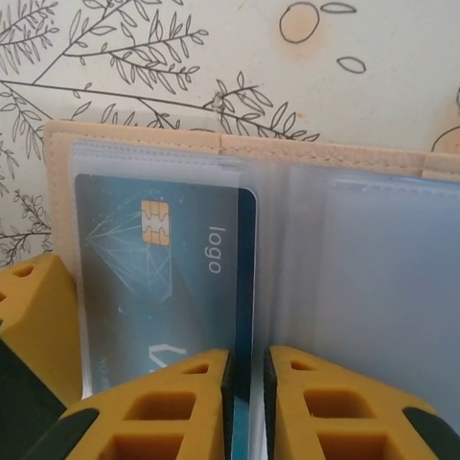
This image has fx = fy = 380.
As the crow flies, the dark teal card at (160, 277) to the card holder at (343, 158) is 2.1 inches.
From one end to the other, the gold chip is roughly 0.4 inches.
The camera's distance to the gold chip comes out to 3.7 inches.
